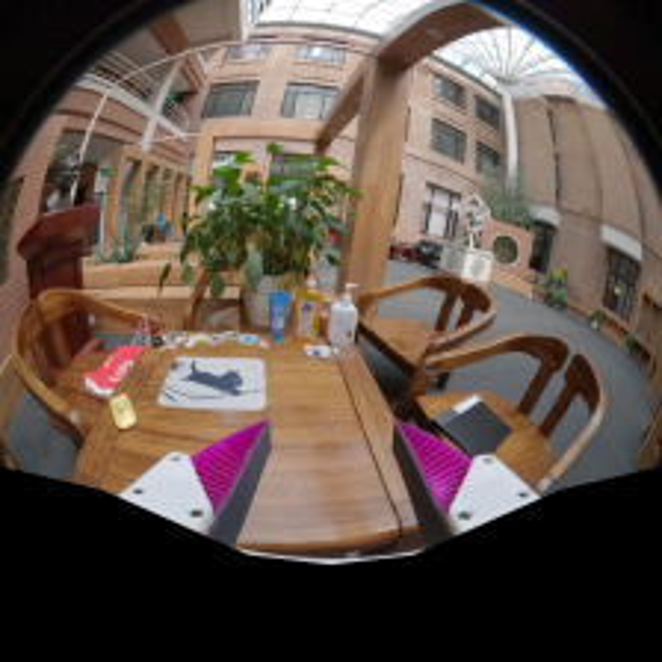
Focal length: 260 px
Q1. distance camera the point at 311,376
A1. 66.2 cm

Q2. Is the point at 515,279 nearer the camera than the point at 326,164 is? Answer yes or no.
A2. No

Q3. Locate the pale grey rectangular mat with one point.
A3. 214,385

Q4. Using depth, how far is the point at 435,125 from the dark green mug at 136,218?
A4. Not in the image

